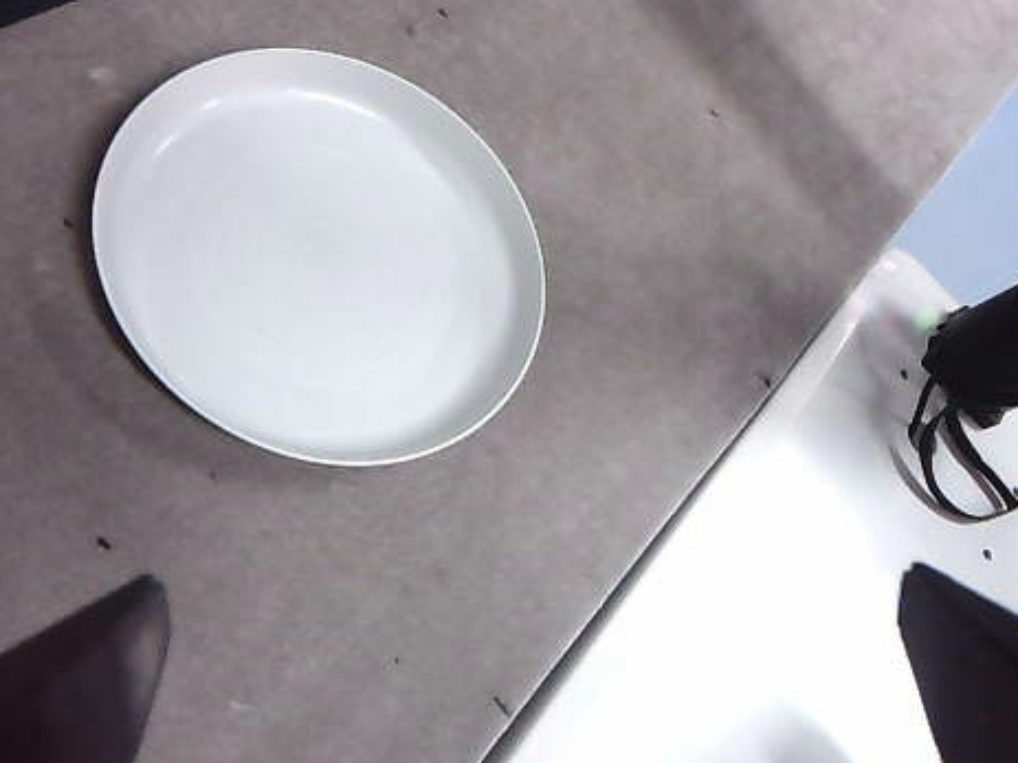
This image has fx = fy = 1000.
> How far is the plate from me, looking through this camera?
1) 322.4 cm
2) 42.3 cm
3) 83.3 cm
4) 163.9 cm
2)
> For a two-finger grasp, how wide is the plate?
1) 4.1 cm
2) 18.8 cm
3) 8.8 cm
2)
